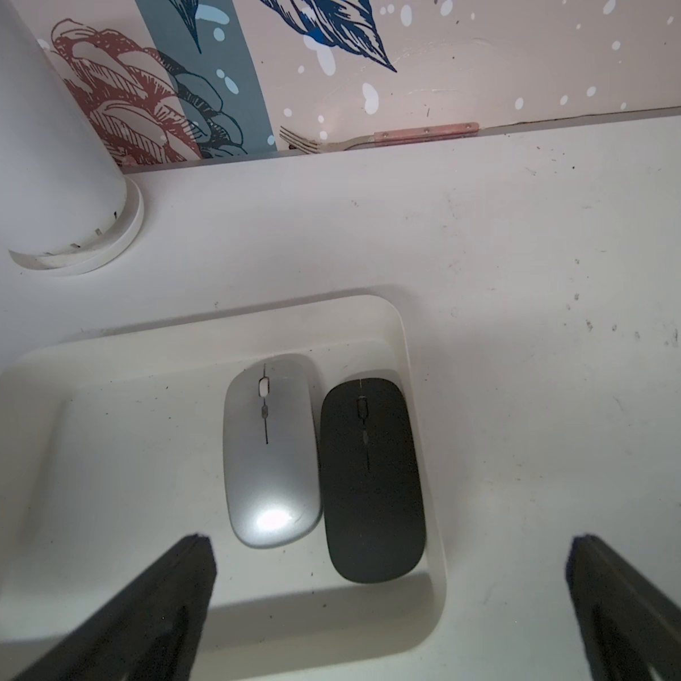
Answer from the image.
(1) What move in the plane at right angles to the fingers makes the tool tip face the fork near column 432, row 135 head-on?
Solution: Right 5.0 cm, up 8.5 cm.
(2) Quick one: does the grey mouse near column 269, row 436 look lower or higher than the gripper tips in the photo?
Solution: Higher.
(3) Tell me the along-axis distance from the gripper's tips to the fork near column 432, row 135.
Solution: 42.3 cm.
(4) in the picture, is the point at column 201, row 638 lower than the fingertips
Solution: Yes.
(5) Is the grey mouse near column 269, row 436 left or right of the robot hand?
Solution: Left.
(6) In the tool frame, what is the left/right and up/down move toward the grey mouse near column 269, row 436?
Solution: Left 7.2 cm, down 6.7 cm.
